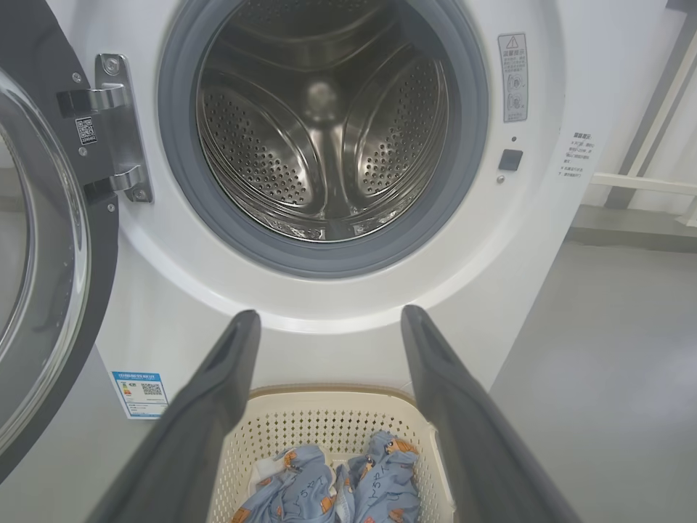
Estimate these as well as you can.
Prompt: The metal hinge at <119, 131> closer than 0.16 m to the lens? Write 1 for yes and 0 for no.
Response: 0

Prompt: Which is the more distant of the spot at pixel <676, 447> and the spot at pixel <666, 56>?
Response: the spot at pixel <666, 56>

Prompt: Distance of the spot at pixel <82, 106> from the lens in meters?
Response: 0.292 m

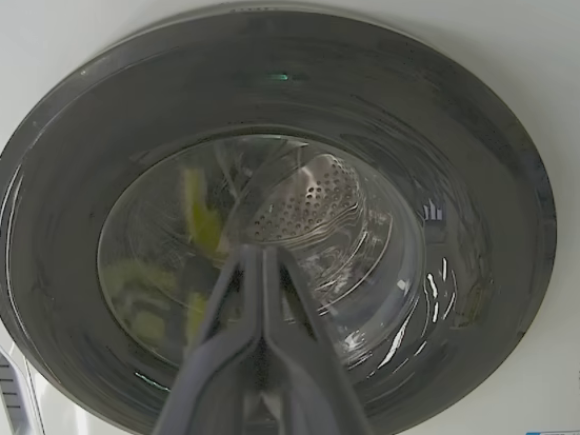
Prompt: The closed door at <478, 145> closer than 0.2 m to the lens? Write 1 for yes and 0 for no.
Response: 0

Prompt: Distance of the spot at pixel <15, 228> from the lens in meters?
Response: 0.385 m

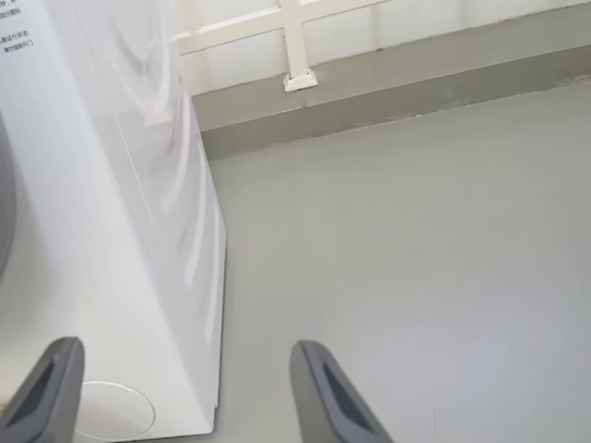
Prompt: The spot at pixel <490, 391> closer than 0.3 m to the lens? Write 1 for yes and 0 for no.
Response: 0

Prompt: Distance of the spot at pixel <485, 411> from the lens in meters?
Response: 0.599 m

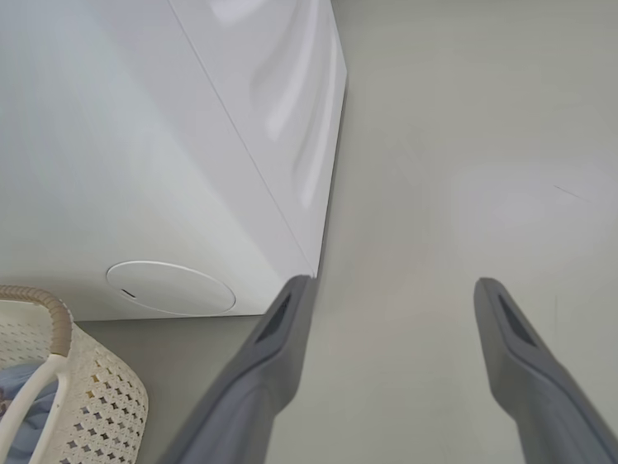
Prompt: The basket at <102, 413> closer than 0.7 m to the lens? Write 1 for yes and 0 for no.
Response: 1

Prompt: Distance of the spot at pixel <210, 290> from the lens in meters?
Response: 0.386 m

